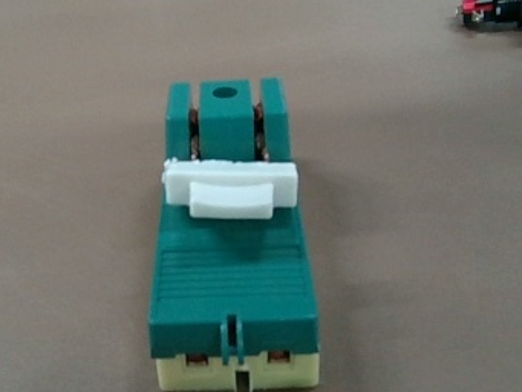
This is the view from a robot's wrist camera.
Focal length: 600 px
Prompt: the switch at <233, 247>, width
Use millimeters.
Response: approx. 42 mm

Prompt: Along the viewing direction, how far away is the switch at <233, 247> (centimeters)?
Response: approx. 16.9 cm

